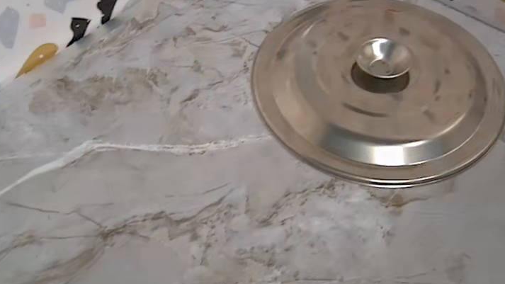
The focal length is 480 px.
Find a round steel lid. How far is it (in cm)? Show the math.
Pixel: (376, 83)
Opposite edges: (255, 56), (503, 125)
Span in the image = √((503 - 255)² + (125 - 56)²) = 257 px
Real span ≈ 26.0 cm
Depth = focal length · real span / span in the image = 480 · 26.0 / 257 = 48.6 cm
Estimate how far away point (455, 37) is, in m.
0.522
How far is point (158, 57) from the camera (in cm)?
51.8
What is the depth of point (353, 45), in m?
0.500
